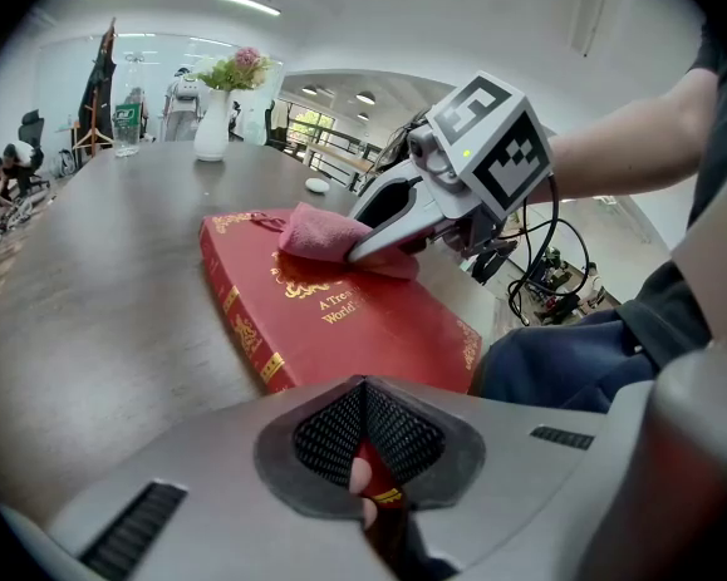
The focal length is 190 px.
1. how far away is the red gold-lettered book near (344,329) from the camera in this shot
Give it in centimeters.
13.5 cm
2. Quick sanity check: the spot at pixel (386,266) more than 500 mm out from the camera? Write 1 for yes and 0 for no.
0
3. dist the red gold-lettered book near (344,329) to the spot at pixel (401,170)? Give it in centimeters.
16.3 cm
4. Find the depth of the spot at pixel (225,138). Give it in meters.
0.375 m
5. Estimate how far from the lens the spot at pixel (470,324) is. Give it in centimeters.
29.7 cm
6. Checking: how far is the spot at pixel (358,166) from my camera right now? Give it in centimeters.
182.8 cm
